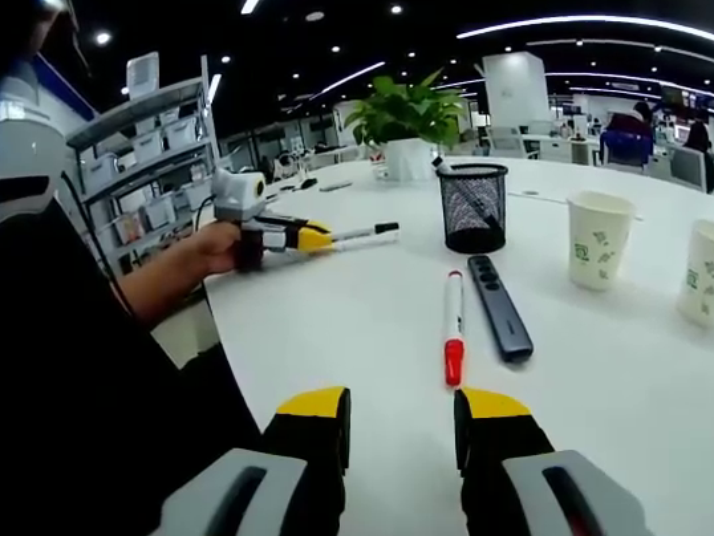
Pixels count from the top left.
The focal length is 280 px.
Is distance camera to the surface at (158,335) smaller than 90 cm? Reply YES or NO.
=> NO
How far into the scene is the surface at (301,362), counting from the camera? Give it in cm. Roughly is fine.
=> 22 cm
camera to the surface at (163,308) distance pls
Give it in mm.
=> 359 mm
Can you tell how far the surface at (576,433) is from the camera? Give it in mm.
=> 100 mm
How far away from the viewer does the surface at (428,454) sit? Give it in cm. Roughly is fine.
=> 13 cm
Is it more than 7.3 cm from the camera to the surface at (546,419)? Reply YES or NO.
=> YES
